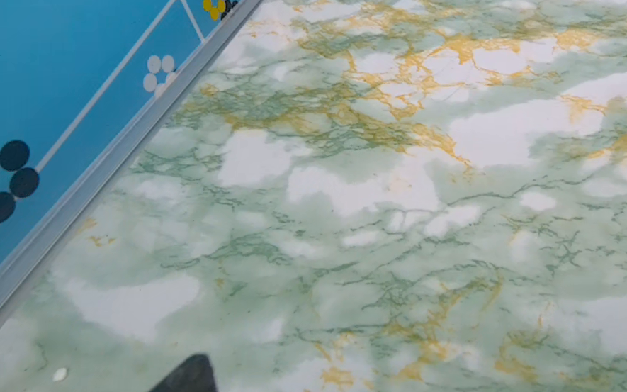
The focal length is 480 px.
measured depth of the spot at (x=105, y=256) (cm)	28.1
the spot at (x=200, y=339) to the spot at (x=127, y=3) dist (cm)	26.3
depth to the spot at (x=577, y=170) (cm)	23.2
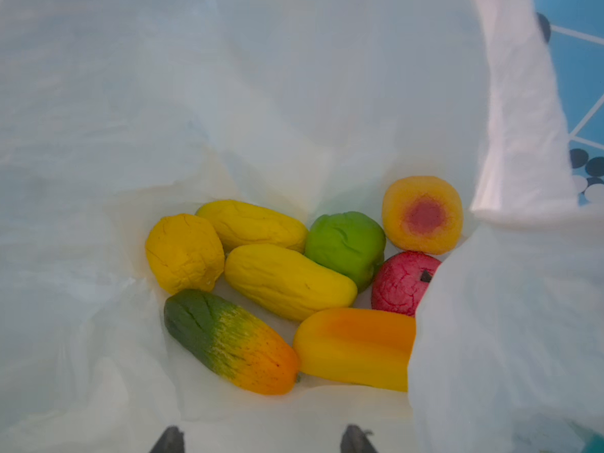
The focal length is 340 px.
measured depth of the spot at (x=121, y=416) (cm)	23.7
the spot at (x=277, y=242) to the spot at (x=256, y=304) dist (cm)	6.1
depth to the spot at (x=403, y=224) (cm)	30.9
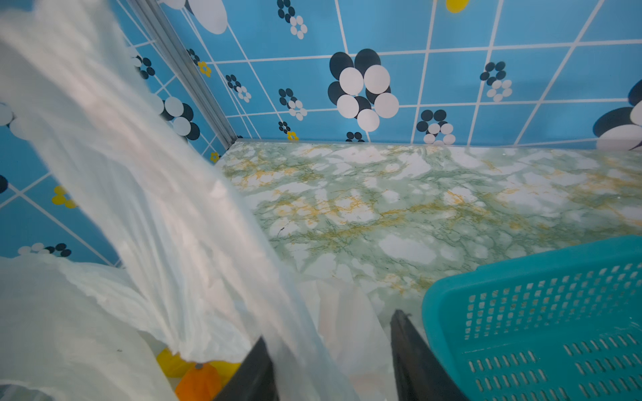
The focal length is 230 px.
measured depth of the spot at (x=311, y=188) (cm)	48.0
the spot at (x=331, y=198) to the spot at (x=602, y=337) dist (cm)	38.6
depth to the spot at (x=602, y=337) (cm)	23.4
